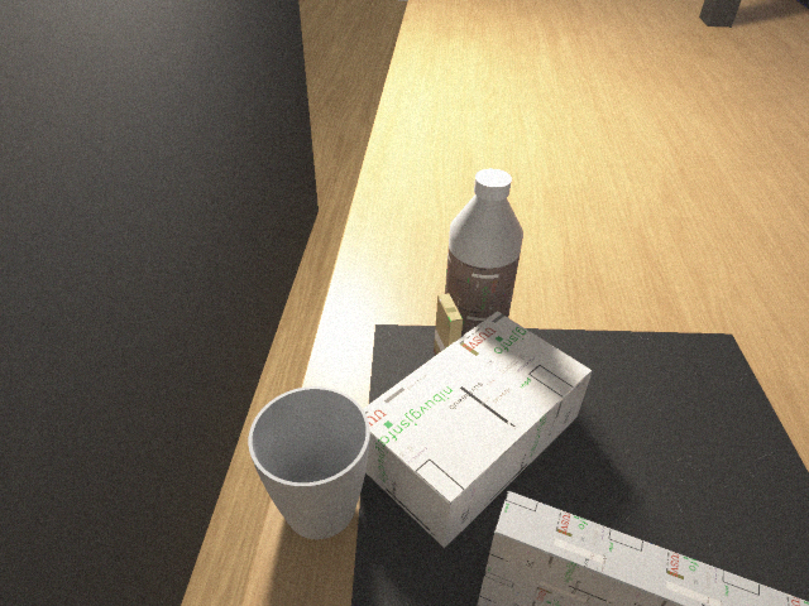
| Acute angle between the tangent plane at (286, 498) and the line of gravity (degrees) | 6 degrees |
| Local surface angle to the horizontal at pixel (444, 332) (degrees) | 89 degrees |
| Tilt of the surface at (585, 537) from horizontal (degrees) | 0 degrees |
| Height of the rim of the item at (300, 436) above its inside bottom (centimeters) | 9.0 cm |
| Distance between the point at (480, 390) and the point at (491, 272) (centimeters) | 11.1 cm |
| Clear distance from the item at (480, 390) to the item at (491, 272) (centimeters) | 1.1 cm |
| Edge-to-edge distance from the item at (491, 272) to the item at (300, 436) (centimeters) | 16.9 cm |
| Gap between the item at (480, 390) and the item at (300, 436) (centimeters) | 0.7 cm |
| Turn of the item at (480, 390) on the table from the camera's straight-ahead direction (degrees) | 45 degrees |
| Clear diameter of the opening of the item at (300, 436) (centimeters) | 7.5 cm |
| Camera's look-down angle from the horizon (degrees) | 42 degrees |
